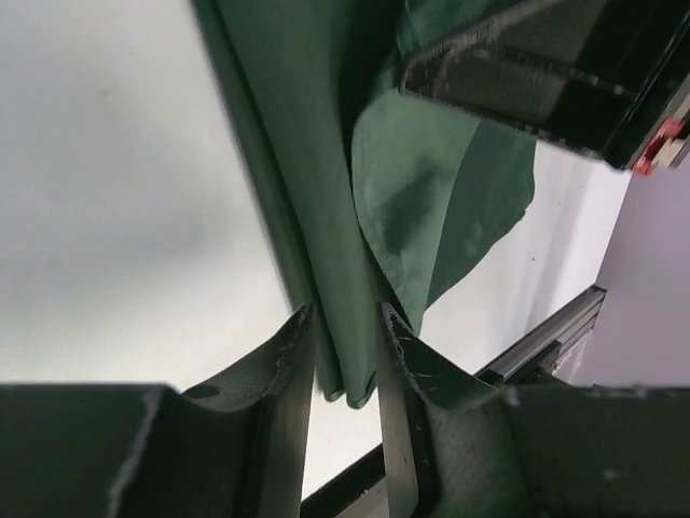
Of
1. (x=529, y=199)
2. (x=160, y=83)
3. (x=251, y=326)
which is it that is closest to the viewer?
(x=160, y=83)

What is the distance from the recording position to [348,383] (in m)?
0.25

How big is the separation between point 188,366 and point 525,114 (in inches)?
6.81

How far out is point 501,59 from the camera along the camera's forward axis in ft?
0.52

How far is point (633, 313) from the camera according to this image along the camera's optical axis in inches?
28.30

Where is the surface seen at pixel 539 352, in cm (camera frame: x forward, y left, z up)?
(55.6, -25.3, -11.9)

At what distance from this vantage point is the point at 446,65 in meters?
0.16

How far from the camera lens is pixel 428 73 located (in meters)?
0.16

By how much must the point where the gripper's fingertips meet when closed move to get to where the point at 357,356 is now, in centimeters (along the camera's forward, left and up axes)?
(9.3, -0.7, -3.6)

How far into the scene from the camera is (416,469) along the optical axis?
61 mm

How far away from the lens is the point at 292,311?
0.695 ft

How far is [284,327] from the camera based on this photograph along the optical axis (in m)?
0.12

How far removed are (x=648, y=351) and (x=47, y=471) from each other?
0.88m

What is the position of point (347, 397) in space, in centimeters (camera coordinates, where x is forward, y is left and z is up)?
(25.2, 0.1, -8.1)

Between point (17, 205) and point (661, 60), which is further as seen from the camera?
point (661, 60)

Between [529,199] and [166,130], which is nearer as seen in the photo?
[166,130]

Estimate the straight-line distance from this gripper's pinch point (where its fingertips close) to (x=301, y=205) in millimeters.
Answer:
61

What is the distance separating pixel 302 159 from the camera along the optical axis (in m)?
0.18

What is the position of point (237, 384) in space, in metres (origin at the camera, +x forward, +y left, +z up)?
(0.079, 0.021, -0.023)

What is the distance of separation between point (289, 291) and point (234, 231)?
4.7 centimetres

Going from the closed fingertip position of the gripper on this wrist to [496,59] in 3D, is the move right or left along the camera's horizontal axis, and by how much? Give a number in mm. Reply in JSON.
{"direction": "right", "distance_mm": 58}

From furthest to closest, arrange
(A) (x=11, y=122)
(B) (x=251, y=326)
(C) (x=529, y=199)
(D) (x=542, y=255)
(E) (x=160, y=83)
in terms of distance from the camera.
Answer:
(D) (x=542, y=255) → (C) (x=529, y=199) → (B) (x=251, y=326) → (E) (x=160, y=83) → (A) (x=11, y=122)

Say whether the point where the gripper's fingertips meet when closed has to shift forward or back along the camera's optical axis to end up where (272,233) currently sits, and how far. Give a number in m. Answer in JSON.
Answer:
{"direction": "forward", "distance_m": 0.036}

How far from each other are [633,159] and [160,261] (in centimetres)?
17.8

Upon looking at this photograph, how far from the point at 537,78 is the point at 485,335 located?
296 mm

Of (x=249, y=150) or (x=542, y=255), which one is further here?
(x=542, y=255)

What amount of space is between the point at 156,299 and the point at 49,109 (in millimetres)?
71
